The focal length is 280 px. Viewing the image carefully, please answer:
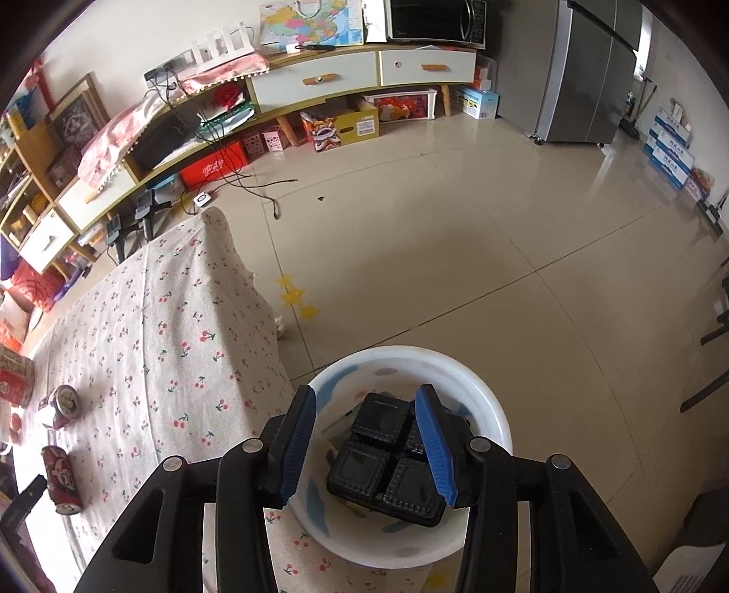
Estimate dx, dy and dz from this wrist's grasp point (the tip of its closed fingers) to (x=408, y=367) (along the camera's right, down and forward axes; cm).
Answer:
(3.6, 0.5, 11.6)

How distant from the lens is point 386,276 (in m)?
0.632

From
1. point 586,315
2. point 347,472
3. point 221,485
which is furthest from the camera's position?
point 586,315

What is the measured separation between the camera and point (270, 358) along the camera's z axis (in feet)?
1.223

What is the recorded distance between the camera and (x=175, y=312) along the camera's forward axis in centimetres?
25.5

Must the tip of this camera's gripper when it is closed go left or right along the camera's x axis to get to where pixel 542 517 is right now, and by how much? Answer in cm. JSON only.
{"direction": "right", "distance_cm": 4.5}

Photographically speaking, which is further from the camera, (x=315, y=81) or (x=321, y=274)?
(x=315, y=81)

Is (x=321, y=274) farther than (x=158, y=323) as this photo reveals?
Yes

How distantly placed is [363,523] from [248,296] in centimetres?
33.4

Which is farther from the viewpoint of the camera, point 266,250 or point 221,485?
point 266,250

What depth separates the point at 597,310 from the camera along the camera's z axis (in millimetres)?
550

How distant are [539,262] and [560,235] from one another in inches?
6.72

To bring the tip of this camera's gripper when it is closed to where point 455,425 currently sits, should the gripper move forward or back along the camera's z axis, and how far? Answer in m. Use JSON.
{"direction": "back", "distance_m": 0.042}

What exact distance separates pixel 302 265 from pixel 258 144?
704 mm

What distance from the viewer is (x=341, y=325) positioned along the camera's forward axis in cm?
58.3

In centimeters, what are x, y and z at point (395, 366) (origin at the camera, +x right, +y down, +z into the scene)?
(2.6, 4.0, 24.6)

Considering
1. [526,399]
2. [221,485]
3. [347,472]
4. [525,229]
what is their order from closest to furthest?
[221,485] → [347,472] → [526,399] → [525,229]

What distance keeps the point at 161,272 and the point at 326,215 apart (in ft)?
1.775

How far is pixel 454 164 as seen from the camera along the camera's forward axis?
838 mm

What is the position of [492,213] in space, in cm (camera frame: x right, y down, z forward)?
(36.4, -31.2, 71.5)

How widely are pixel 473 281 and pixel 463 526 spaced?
0.537m

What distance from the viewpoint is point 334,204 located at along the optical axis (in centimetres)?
76.6

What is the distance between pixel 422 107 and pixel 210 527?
1.446m

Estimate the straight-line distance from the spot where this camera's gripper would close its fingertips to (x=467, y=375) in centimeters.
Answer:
11.3

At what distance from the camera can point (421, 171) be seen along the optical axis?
82.1cm

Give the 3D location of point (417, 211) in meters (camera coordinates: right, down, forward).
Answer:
(0.141, -0.302, 0.727)

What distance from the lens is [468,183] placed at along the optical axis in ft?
2.573
